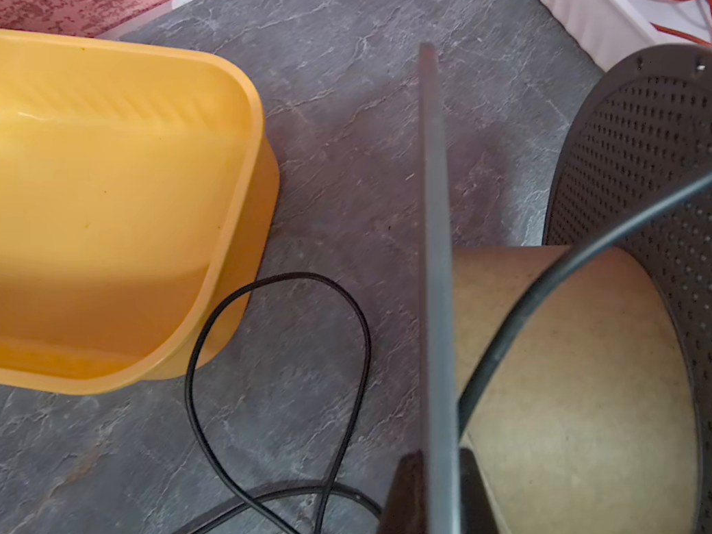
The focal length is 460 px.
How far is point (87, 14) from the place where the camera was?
0.372 meters

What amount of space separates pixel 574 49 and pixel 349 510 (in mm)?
298

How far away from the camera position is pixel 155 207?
1.014 feet

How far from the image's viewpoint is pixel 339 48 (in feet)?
1.063

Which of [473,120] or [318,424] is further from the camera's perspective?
[473,120]

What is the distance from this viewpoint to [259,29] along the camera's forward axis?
341 mm

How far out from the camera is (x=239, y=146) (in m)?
0.306

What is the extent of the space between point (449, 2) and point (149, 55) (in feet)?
0.662

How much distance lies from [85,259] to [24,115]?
0.112 m

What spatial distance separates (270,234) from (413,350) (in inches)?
4.27

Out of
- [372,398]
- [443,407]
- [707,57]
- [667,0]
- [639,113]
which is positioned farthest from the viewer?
[667,0]

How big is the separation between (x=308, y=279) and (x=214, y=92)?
113 mm

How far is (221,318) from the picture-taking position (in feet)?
0.819

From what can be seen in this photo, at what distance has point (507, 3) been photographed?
1.020ft

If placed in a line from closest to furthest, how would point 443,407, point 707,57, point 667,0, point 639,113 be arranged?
point 443,407 < point 707,57 < point 639,113 < point 667,0

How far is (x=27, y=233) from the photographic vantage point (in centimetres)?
31.8

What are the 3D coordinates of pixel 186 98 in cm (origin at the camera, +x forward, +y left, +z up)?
(28.9, 9.8, 9.6)

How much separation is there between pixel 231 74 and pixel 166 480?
196mm

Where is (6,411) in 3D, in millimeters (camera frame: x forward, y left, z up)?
(292, 182, -69)

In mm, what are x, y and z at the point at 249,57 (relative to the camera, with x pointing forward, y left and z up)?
(335, 74, 141)

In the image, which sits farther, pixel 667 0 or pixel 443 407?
pixel 667 0

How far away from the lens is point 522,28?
0.303 metres

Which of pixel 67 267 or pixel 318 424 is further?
pixel 67 267
